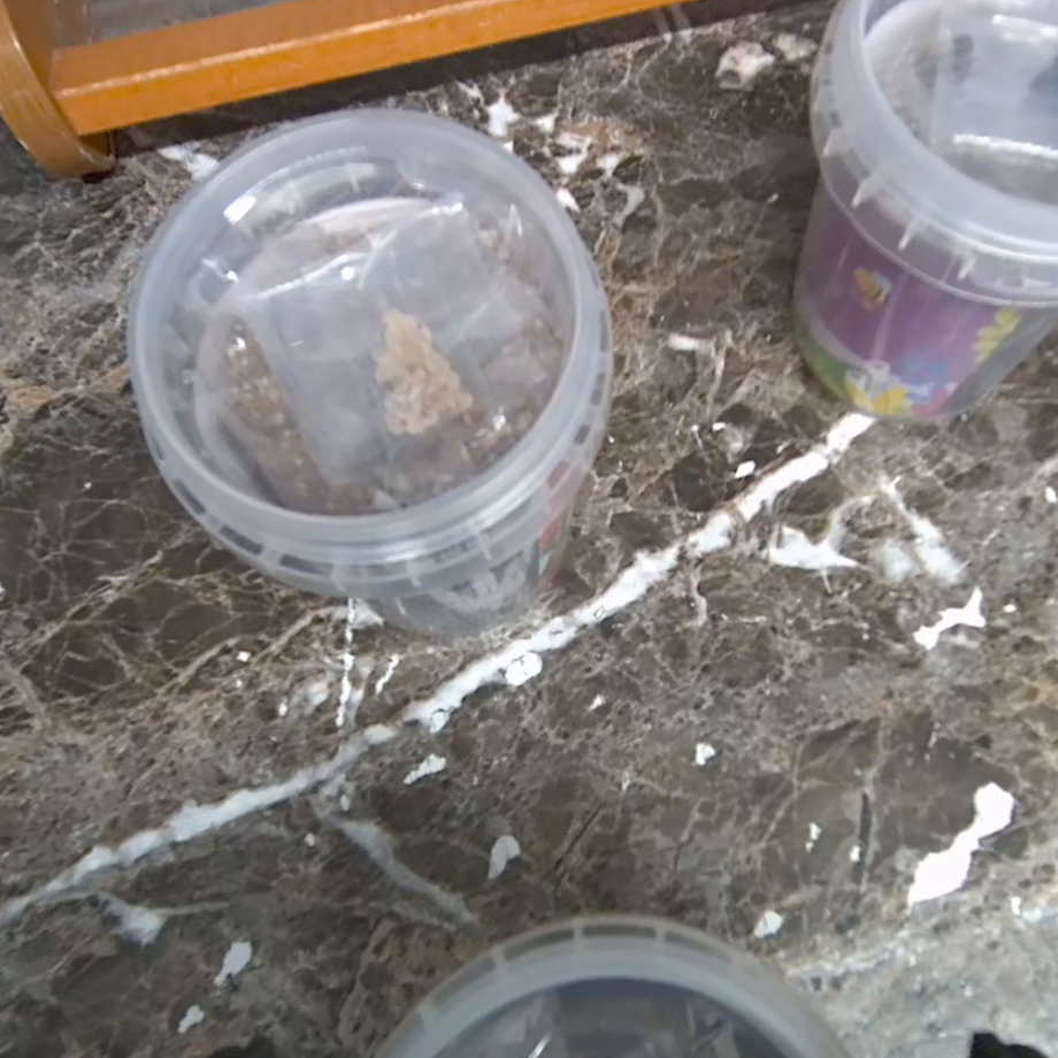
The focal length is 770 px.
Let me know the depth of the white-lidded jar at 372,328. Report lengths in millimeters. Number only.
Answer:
116
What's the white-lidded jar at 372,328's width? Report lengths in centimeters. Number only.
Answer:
7.0
